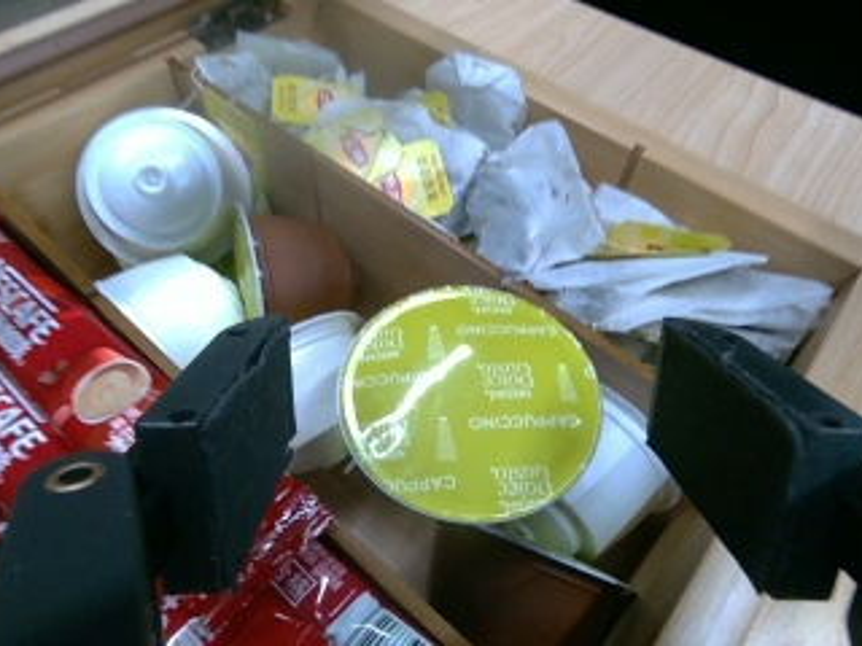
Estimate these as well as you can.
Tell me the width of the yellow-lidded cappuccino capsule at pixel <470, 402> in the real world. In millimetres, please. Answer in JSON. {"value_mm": 52}
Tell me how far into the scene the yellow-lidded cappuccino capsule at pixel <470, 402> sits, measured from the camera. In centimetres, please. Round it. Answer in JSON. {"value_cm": 12}
